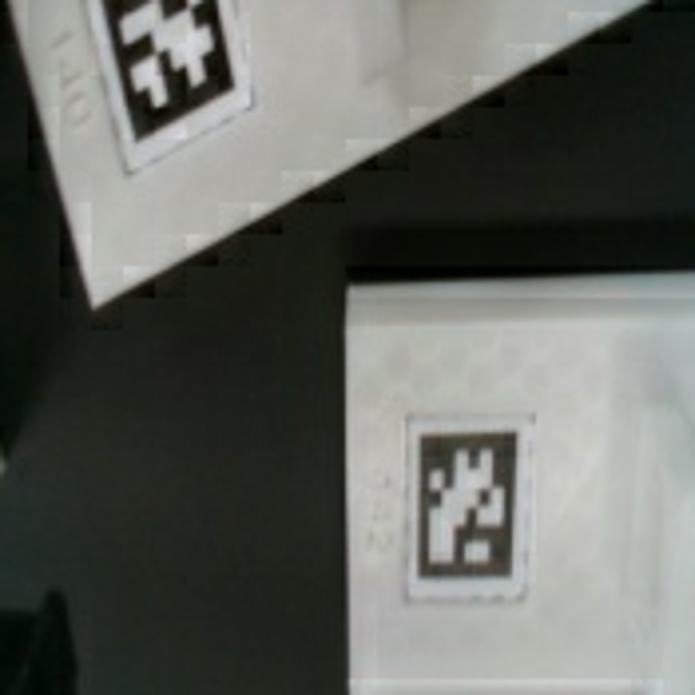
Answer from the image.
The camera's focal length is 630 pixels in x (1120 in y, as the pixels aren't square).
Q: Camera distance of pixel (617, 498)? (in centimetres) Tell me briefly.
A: The camera sees pixel (617, 498) at a depth of 13.2 centimetres.
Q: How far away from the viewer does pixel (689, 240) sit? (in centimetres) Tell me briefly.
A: The picture puts pixel (689, 240) at a depth of 13.0 centimetres.
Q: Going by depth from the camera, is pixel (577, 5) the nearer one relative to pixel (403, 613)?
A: Yep
